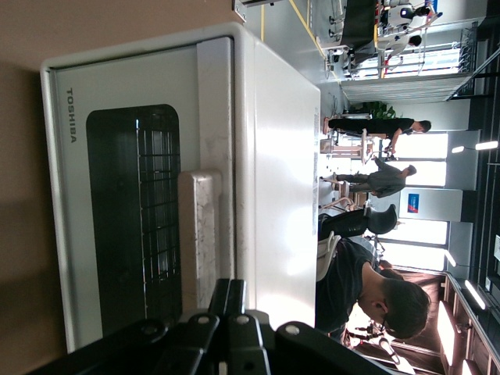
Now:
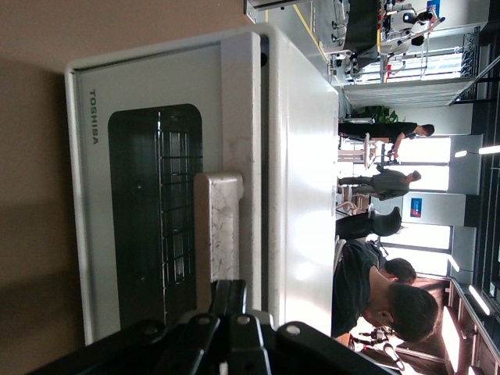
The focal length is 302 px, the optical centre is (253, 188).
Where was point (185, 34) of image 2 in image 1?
[170, 31]
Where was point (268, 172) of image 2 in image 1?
[235, 171]
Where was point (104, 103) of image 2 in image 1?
[81, 102]
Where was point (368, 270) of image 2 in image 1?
[361, 266]
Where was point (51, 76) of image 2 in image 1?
[27, 74]
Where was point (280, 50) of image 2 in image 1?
[246, 50]
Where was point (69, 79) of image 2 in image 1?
[45, 77]
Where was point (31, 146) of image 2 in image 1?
[8, 145]
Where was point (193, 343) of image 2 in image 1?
on the gripper
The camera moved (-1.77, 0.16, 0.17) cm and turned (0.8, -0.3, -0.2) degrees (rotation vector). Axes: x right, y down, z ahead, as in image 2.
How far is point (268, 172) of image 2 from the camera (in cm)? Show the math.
Same point in image 1: (235, 171)
Lens distortion: small
Without the rotation = (235, 171) rotated by (-0.8, 0.3, 0.2) degrees = (237, 175)
Disparity in x = 237 - 268 = -31 px
Pixels from centre = 237 - 253 = -16 px
Depth = (focal length * move right - pixels from centre * move ahead) / disparity = (302 * (-1.77) - (-16) * 0.17) / (-31) = (-534.54 - (-2.72)) / (-31) = -531.82 / (-31) = 17.2 cm
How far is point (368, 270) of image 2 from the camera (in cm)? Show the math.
Same point in image 1: (361, 266)
Lens distortion: small
Without the rotation = (361, 266) rotated by (-0.8, 0.3, 0.2) degrees = (363, 271)
Disparity in x = 363 - 368 = -5 px, too small to triangulate
Estimated depth ≈ 127.9 cm
